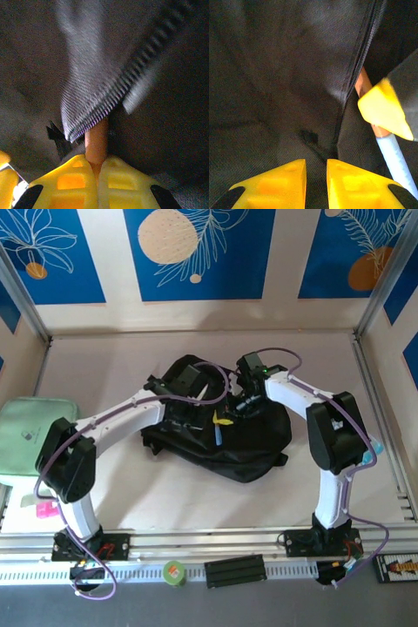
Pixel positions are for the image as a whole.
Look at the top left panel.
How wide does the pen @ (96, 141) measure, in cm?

1.0 cm

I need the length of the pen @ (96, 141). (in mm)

21 mm

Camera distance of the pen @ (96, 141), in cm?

7.9 cm

